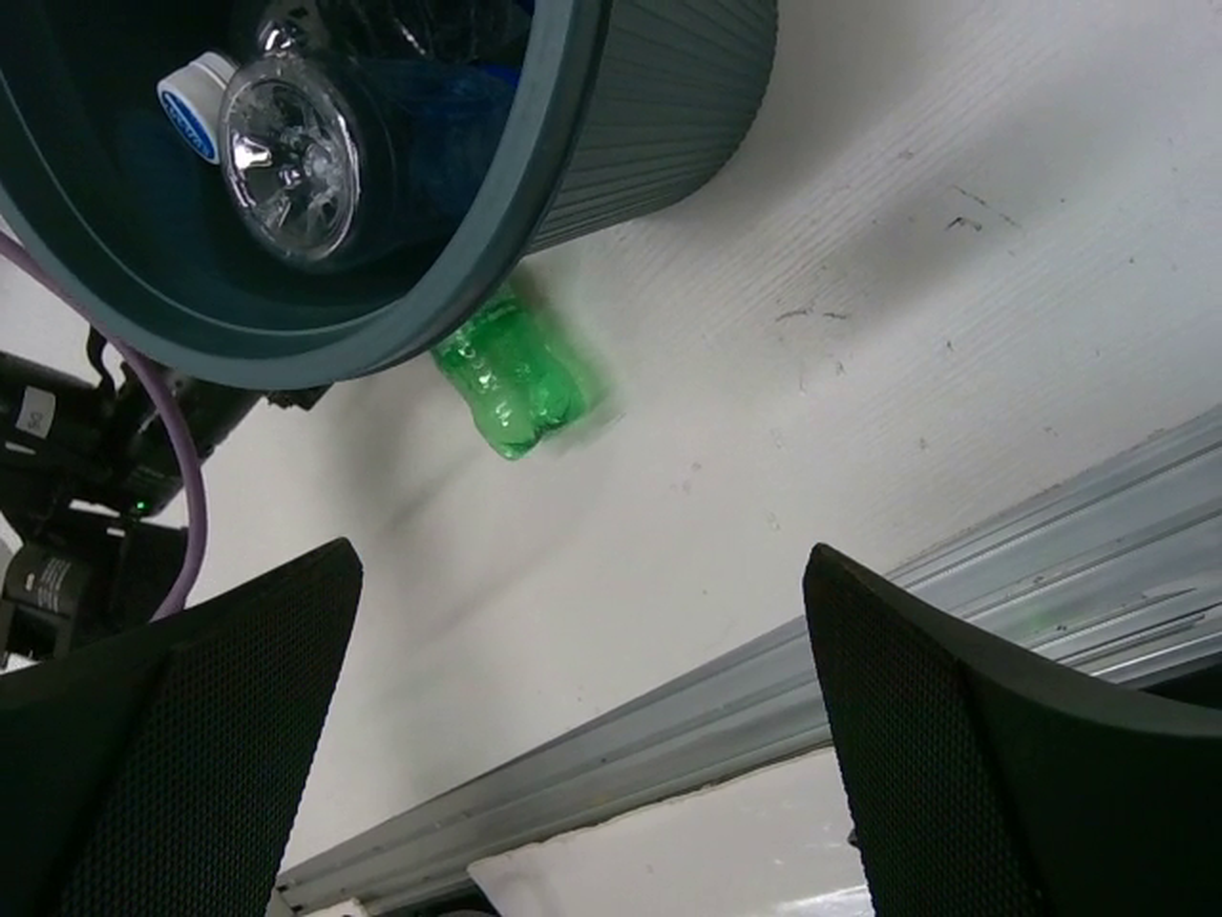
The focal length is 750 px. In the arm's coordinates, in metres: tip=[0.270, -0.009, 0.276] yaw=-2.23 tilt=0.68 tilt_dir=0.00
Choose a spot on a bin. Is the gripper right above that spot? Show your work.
Bin: pixel (642, 90)
Going straight down, the gripper lands at: (838, 329)
Offset right in the picture ≈ -0.033 m
Offset up in the picture ≈ 0.093 m
Picture right, in the arm's axes = (cos(yaw), sin(yaw)) = (cos(-2.23), sin(-2.23)) = (-0.612, -0.790)
Picture up, in the arm's axes = (-sin(yaw), cos(yaw)) = (0.790, -0.612)
Move = offset right × picture right + offset up × picture up = -0.033 × (-0.612, -0.790) + 0.093 × (0.790, -0.612) = (0.094, -0.031) m
Target = tip + move = (0.270, -0.009) + (0.094, -0.031) = (0.364, -0.040) m
Length of the move = √(0.094² + (-0.031)²) = 0.099 m
Lined up (within 0.02 m)? 0.099 ≥ 0.02, so no
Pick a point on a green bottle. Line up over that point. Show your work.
Green bottle: pixel (506, 362)
Going straight down, the gripper lands at: (838, 329)
Offset right in the picture ≈ -0.175 m
Offset up in the picture ≈ -0.028 m
Picture right, in the arm's axes = (cos(yaw), sin(yaw)) = (cos(-2.23), sin(-2.23)) = (-0.612, -0.790)
Picture up, in the arm's axes = (-sin(yaw), cos(yaw)) = (0.790, -0.612)
Move = offset right × picture right + offset up × picture up = -0.175 × (-0.612, -0.790) + (-0.028) × (0.790, -0.612) = (0.085, 0.155) m
Target = tip + move = (0.270, -0.009) + (0.085, 0.155) = (0.355, 0.146) m
Length of the move = √(0.085² + 0.155²) = 0.177 m
Lined up to begin with (within 0.02 m)? 0.177 ≥ 0.02, so no
